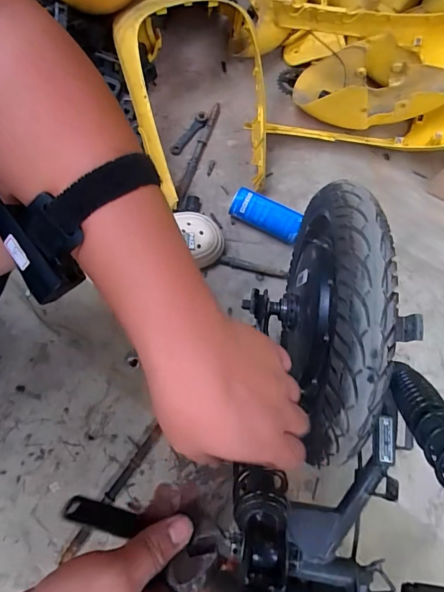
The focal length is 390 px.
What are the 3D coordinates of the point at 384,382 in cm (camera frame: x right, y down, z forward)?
(16.1, 8.3, 41.0)

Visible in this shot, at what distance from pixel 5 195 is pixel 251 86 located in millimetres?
778

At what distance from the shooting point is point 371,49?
34.50 inches

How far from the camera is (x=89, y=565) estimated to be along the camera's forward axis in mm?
265

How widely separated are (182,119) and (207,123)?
0.060 m

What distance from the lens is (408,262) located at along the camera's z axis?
823 mm

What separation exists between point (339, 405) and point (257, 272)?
40.5 centimetres

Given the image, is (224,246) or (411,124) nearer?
(224,246)

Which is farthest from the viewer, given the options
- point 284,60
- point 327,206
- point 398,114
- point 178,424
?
point 284,60

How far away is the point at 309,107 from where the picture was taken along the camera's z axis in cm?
81.1

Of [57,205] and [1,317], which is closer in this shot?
[57,205]

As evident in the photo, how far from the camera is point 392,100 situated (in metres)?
0.885

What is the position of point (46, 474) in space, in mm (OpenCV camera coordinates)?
(-302, 299, 720)

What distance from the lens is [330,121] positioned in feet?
2.798

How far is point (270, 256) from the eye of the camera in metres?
0.815

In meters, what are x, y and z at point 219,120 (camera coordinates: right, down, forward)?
(-0.006, -0.410, 0.867)

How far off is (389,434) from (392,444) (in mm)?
12

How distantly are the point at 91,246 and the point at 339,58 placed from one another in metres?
0.840

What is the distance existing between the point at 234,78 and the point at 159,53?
189 mm

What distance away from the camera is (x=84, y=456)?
72.1cm

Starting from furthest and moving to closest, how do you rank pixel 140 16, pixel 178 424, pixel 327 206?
1. pixel 140 16
2. pixel 327 206
3. pixel 178 424

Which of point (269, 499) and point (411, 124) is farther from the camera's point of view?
point (411, 124)

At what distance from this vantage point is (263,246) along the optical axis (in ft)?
2.697
